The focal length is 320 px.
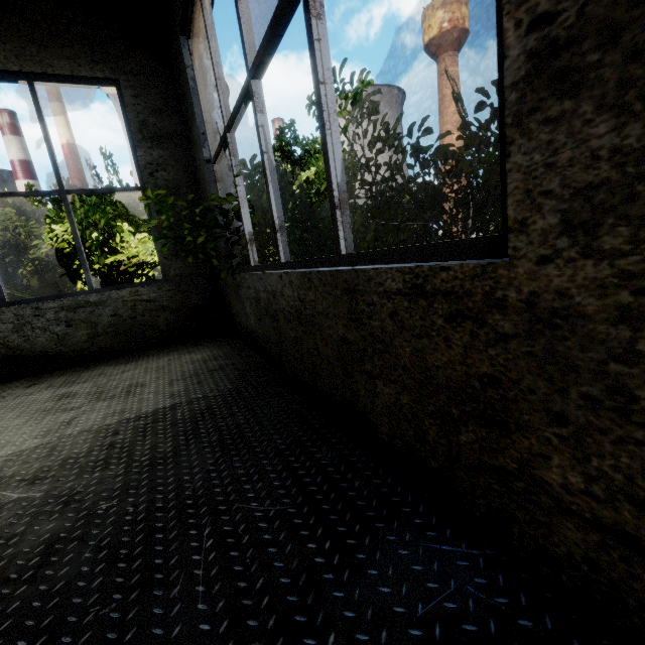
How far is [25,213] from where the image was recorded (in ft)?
26.8

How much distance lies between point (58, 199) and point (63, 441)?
31.6ft

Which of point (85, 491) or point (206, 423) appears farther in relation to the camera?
point (206, 423)

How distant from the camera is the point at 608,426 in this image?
67cm

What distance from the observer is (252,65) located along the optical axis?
2102 millimetres

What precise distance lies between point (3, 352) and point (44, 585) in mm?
4150

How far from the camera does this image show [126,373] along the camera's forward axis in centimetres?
367

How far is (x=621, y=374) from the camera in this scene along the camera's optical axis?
630 millimetres

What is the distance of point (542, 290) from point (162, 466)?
6.30ft

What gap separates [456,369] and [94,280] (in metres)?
9.94

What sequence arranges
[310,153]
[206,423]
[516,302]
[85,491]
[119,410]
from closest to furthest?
[516,302], [85,491], [206,423], [119,410], [310,153]

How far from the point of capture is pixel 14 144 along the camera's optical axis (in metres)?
58.5

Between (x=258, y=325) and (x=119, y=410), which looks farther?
(x=258, y=325)

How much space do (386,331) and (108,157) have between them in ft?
36.7

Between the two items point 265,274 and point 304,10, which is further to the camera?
point 265,274

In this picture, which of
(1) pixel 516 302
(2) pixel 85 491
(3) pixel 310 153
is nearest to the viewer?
(1) pixel 516 302

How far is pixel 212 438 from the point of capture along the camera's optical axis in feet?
6.47

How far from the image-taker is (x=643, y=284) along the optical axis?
57 cm

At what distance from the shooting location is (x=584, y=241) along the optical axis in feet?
2.09

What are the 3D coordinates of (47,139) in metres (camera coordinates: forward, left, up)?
(3.98, 3.39, 2.26)

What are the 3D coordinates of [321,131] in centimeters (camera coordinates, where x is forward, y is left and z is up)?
(153, 0, 91)

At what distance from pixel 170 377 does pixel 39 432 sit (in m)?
1.07

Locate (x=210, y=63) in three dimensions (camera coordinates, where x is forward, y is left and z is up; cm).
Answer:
(373, 130, 299)
